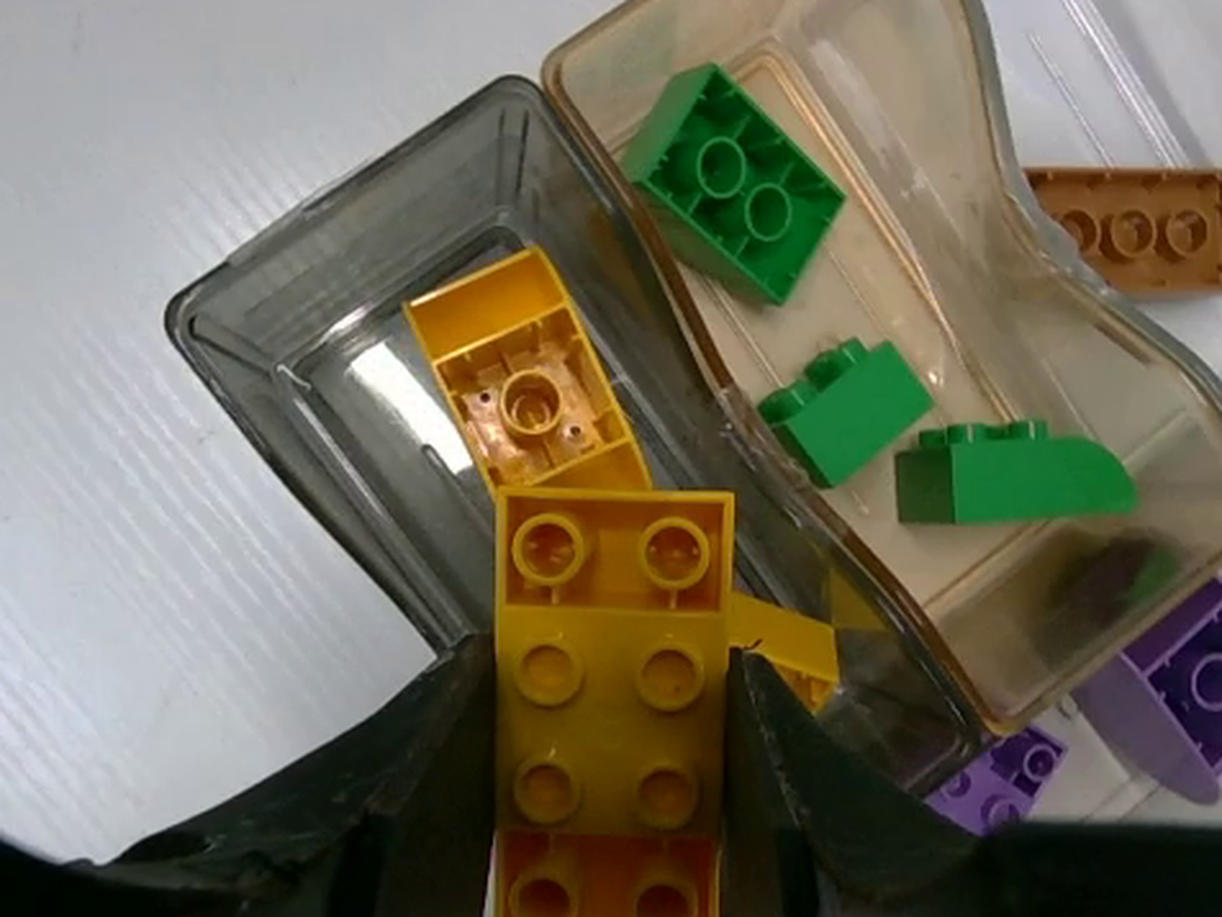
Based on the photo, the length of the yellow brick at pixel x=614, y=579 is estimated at 4.6 cm.
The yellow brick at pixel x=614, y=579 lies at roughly 14.1 cm from the camera.
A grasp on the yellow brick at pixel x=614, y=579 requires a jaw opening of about 3.0 cm.
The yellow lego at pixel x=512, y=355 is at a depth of 20.6 cm.
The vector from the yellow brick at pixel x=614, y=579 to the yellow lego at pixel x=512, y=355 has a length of 8.2 cm.
